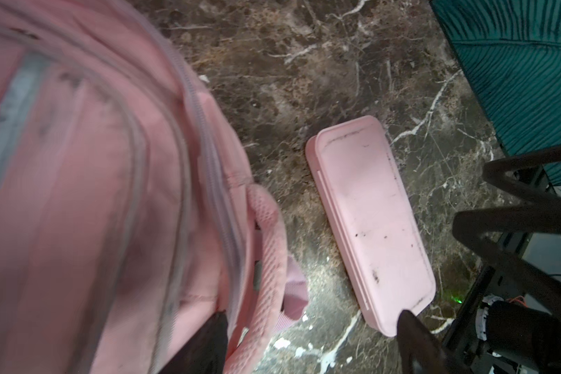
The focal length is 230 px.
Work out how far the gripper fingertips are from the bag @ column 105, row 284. Estimated at 4 inches.
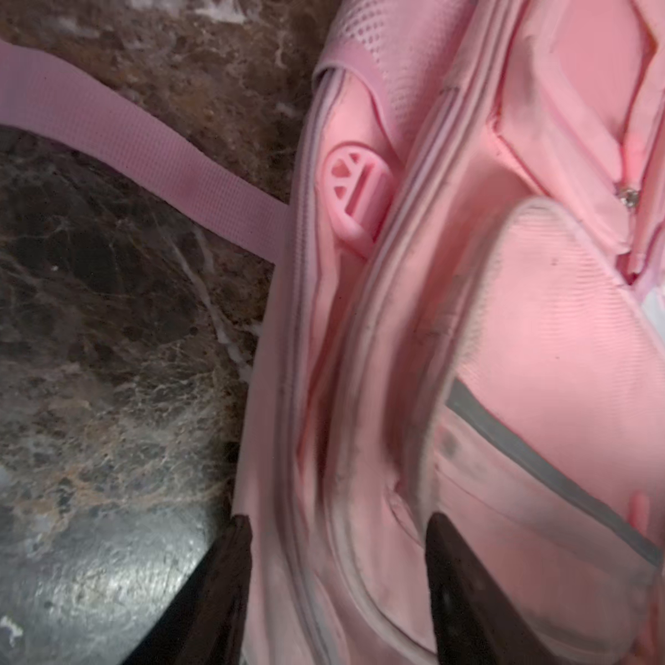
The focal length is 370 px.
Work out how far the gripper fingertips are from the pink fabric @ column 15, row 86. Estimated at 6 inches.
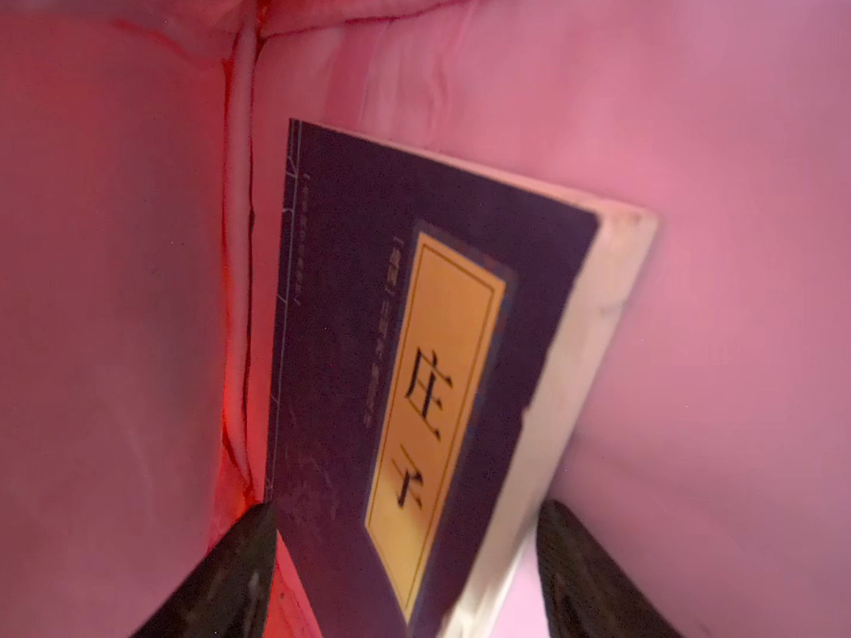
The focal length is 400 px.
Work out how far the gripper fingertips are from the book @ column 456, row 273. Estimated at 2 inches.
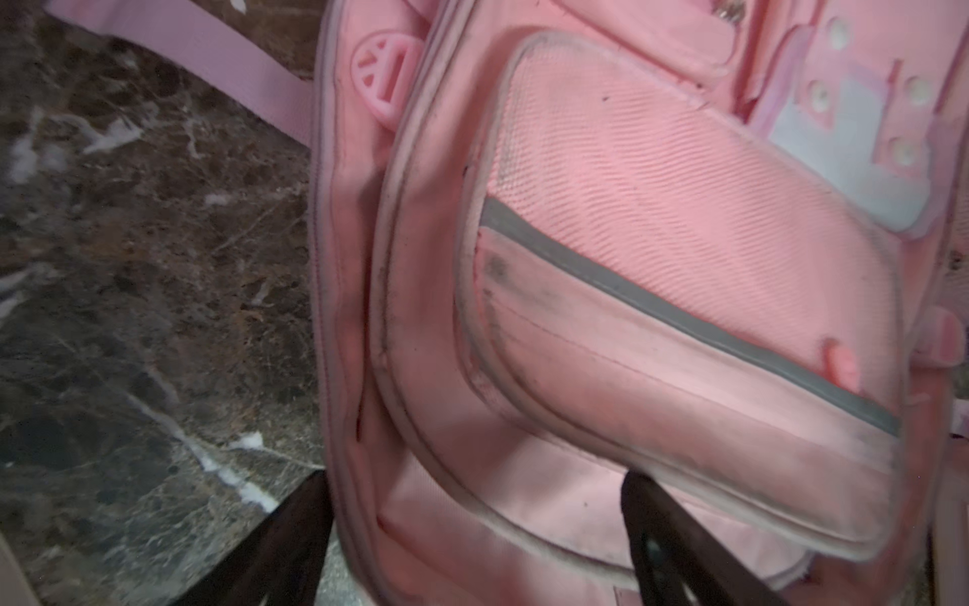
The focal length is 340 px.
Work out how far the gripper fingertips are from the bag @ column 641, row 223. Estimated at 4 inches.
